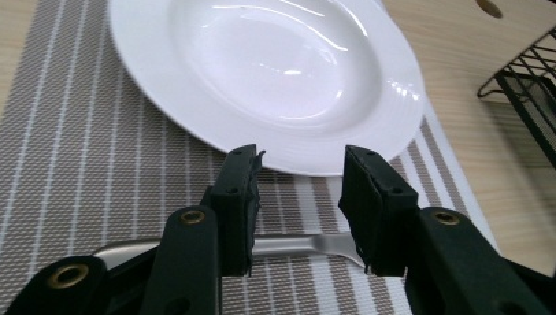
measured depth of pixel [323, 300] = 156mm
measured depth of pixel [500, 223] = 226mm
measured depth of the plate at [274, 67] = 220mm
